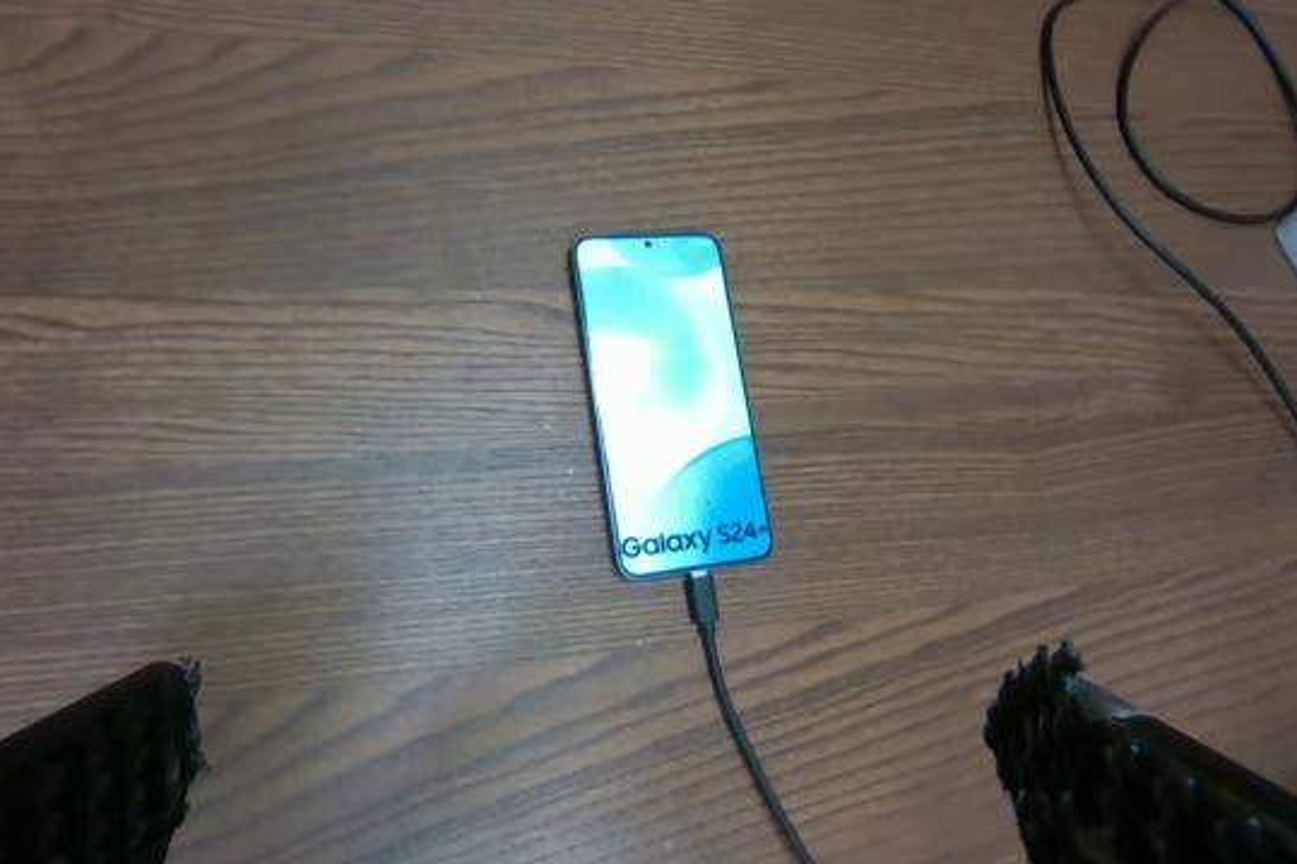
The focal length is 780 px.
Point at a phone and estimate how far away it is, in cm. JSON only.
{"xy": [660, 338], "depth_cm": 36.4}
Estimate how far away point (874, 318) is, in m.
0.409
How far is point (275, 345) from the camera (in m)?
0.327
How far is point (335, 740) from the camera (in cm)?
30.4
